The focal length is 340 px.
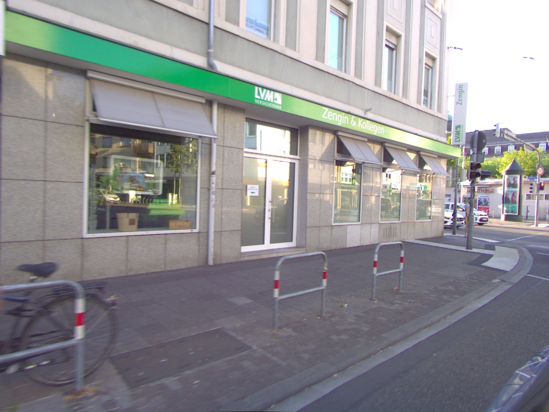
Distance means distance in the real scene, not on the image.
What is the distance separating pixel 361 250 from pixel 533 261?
4.29m

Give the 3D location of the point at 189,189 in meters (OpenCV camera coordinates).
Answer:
(-1.79, -0.33, 7.07)

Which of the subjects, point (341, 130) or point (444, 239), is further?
point (444, 239)

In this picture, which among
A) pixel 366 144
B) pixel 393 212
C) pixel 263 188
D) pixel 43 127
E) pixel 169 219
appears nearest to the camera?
pixel 43 127

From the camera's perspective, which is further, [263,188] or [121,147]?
[121,147]

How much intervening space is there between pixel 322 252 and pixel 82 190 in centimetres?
573

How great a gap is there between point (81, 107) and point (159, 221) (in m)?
3.30

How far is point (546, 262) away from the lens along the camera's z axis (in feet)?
29.8

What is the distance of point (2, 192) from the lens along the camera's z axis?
4607 millimetres

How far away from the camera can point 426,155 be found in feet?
43.1

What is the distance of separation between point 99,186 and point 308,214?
5.21m

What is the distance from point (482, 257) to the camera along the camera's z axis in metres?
9.62

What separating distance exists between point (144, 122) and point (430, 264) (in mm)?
6842

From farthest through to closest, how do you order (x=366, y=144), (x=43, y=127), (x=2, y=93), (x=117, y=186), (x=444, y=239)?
1. (x=444, y=239)
2. (x=366, y=144)
3. (x=117, y=186)
4. (x=43, y=127)
5. (x=2, y=93)

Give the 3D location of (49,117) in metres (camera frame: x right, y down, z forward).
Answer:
(-3.40, -1.29, 4.94)

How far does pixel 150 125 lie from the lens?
17.8ft

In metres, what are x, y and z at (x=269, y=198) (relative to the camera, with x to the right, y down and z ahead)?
(-0.14, -0.17, 8.48)

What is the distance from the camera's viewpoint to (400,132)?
1129 centimetres

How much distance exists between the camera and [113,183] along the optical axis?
225 inches

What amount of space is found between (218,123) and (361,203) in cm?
554

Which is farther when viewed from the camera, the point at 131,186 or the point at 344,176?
the point at 344,176

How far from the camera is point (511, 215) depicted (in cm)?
3148

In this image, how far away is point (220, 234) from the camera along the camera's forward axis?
710 centimetres
